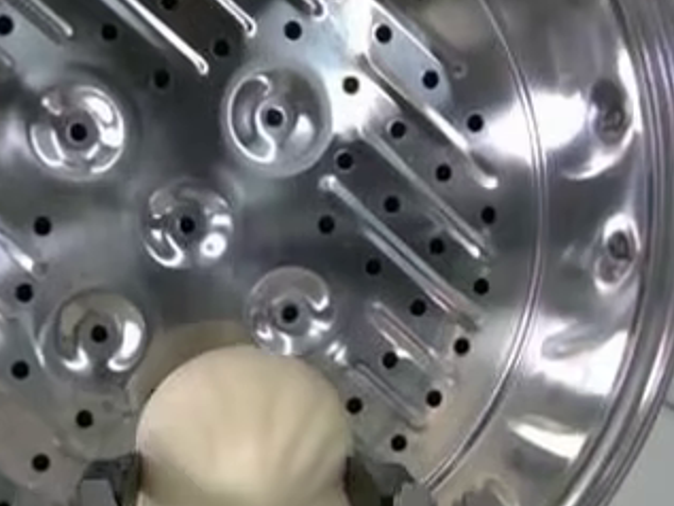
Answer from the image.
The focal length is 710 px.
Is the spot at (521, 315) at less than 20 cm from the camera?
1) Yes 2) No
2) No
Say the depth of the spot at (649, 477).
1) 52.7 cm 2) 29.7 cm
1) 52.7 cm
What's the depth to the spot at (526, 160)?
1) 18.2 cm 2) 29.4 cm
2) 29.4 cm
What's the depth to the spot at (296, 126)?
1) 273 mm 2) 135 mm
1) 273 mm
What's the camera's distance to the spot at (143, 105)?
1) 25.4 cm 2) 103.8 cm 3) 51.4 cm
1) 25.4 cm
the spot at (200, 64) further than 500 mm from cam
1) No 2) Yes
1) No
